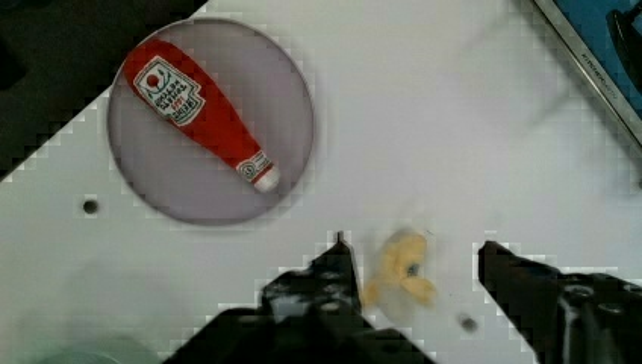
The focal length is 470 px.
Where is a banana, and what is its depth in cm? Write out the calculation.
Pixel: (402, 269)
Edges: (388, 317), (424, 235)
Size in pixels = √((424 - 388)² + (317 - 235)²) = 90 px
Physical size ≈ 11.0 cm
Depth = focal length × physical size / size in pixels = 470 × 11.0 / 90 = 57.4 cm
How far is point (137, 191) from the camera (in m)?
0.548
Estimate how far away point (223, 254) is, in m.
0.566
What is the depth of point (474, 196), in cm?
58.5
